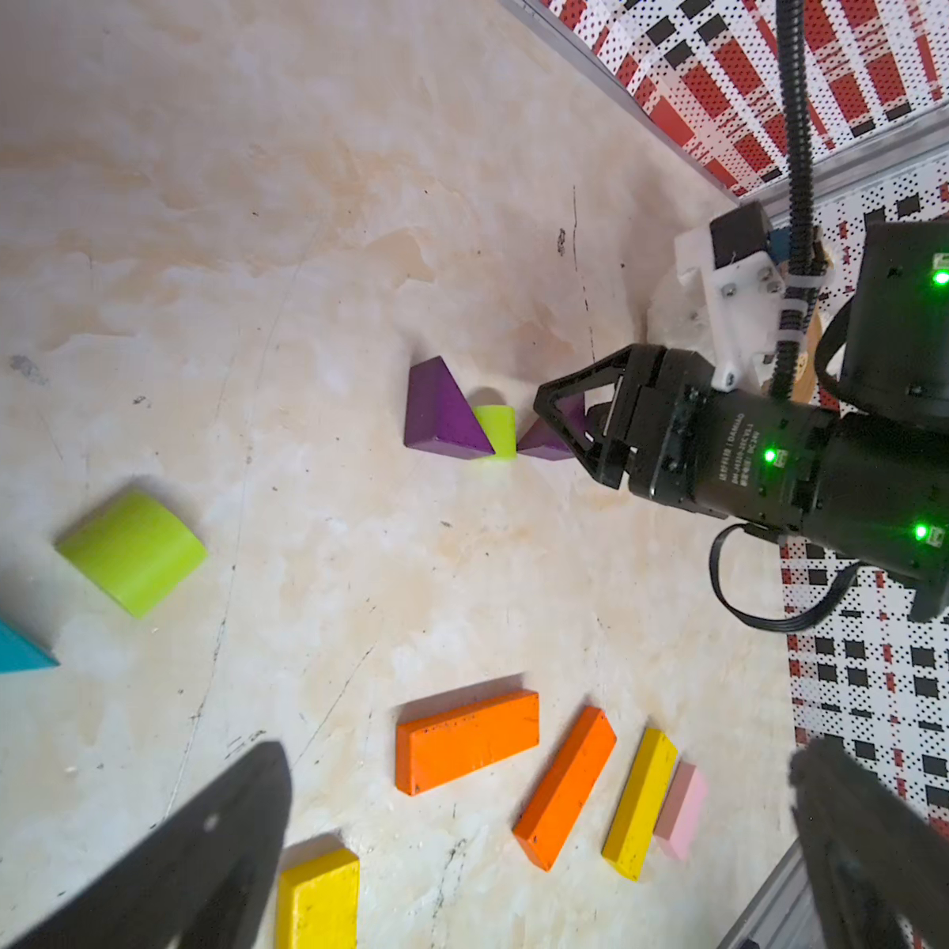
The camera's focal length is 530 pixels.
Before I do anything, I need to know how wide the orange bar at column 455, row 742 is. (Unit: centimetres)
It's about 3.3 centimetres across.
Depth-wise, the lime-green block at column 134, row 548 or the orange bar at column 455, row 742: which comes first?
Looks like the lime-green block.
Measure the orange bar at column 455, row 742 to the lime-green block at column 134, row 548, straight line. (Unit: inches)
6.8 inches or so.
